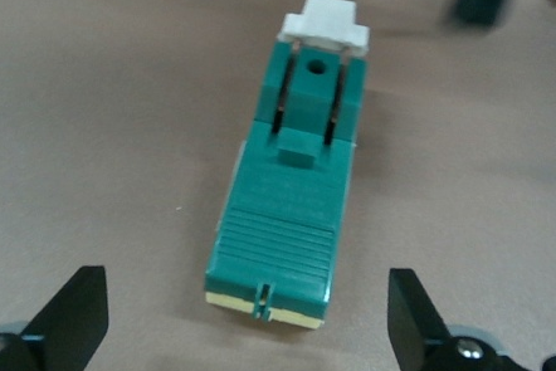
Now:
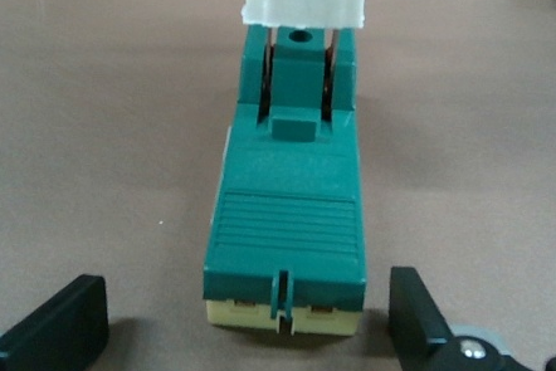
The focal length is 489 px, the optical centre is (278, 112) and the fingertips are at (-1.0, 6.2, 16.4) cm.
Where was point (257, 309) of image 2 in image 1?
[245, 302]
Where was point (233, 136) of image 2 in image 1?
[245, 153]
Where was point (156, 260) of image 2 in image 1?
[172, 242]
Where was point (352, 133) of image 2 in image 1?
[346, 165]
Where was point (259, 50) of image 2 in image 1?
[278, 78]
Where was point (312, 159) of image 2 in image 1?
[307, 186]
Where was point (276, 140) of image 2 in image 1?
[280, 163]
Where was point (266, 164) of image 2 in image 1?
[268, 186]
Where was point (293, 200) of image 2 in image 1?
[284, 223]
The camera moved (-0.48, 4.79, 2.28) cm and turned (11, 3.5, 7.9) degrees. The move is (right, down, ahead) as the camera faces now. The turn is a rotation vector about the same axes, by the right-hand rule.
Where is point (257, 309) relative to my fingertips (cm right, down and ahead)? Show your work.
Match in image 1: (245, 302)
Lens distortion: small
With the camera's turn undone = (245, 302) rotated by (-11, -3.5, -7.9) degrees = (246, 427)
Shift in y = 427 - 309 = 118 px
Pixels from centre = 427 - 112 = 315 px
Depth = (focal length * move down - pixels from centre * move ahead) / shift = (489 * 4.79 - 315 * 2.28) / 118 = (2342.31 - 718.2) / 118 = 1624.11 / 118 = 13.8 cm
Right of the camera = (x - centre x) * depth / focal length = (257 - 278) * 13.8 / 489 = -0.6 cm
Down from the camera = (y - centre y) * depth / focal length = (309 - 112) * 13.8 / 489 = 5.6 cm
Offset = (right, down, depth) - fingertips = (-0.6, 5.6, 13.8) - (-1.0, 6.2, 16.4) = (0.4, -0.6, -2.6) cm
Between the fingers? maybe
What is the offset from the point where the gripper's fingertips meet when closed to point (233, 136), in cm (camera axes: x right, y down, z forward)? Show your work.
Match in image 1: (245, 153)
Lens distortion: small
With the camera's turn undone = (245, 153) rotated by (-11, -3.5, -7.9) degrees = (226, 257)
Shift in y = 257 - 136 = 121 px
Pixels from centre = 257 - 112 = 145 px
Depth = (focal length * move down - pixels from centre * move ahead) / shift = (489 * 4.79 - 145 * 2.28) / 121 = (2342.31 - 330.6) / 121 = 2011.71 / 121 = 16.6 cm
Right of the camera = (x - centre x) * depth / focal length = (233 - 278) * 16.6 / 489 = -1.5 cm
Down from the camera = (y - centre y) * depth / focal length = (136 - 112) * 16.6 / 489 = 0.8 cm
Offset = (right, down, depth) - fingertips = (-1.5, 0.8, 16.6) - (-1.0, 6.2, 16.4) = (-0.5, -5.4, 0.2) cm
Between the fingers? no
